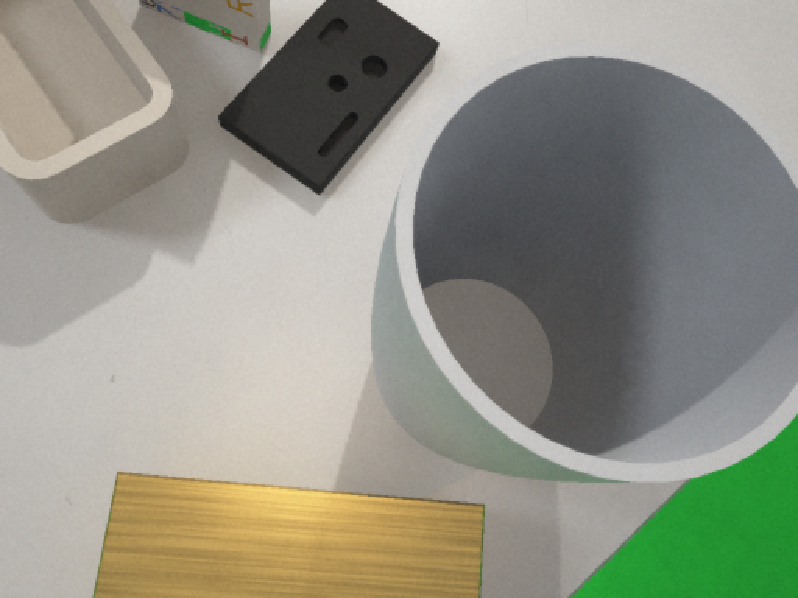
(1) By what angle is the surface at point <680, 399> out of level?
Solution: 87 deg.
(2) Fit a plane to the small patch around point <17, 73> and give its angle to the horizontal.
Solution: 0 deg.
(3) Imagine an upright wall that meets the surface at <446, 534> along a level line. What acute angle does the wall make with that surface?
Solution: 90 deg.
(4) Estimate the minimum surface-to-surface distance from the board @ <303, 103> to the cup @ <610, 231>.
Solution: 2 inches.
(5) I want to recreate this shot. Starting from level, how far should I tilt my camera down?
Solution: 72 deg.
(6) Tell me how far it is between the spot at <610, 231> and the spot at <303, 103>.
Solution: 6 inches.
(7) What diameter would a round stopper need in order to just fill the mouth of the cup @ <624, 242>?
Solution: 4 inches.
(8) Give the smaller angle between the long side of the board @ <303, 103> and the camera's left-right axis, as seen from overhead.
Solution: 56 deg.
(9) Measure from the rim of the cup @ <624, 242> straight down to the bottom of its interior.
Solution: 5 inches.
